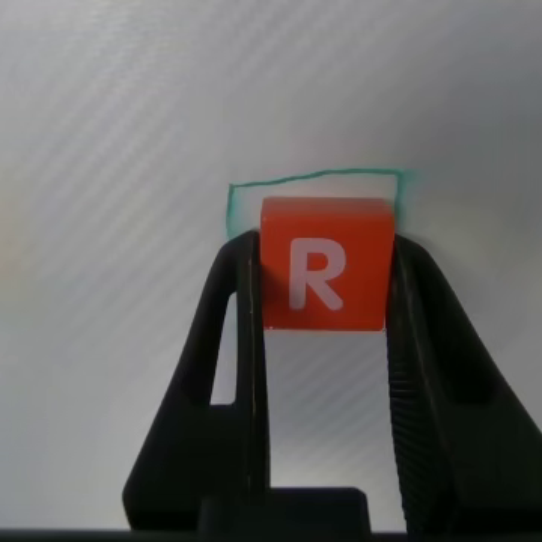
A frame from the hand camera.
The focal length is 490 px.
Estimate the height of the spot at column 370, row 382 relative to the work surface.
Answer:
Around 0.0 inches.
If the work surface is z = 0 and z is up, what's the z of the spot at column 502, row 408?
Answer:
Around 2.2 inches.
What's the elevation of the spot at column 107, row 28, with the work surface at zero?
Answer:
Around 0.0 inches.
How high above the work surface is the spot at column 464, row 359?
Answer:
Around 1.7 inches.
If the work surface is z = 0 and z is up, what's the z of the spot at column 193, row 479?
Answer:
Around 2.6 inches.
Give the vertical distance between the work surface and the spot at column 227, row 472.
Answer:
Around 2.6 inches.
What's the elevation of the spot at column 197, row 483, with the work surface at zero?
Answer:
Around 2.7 inches.
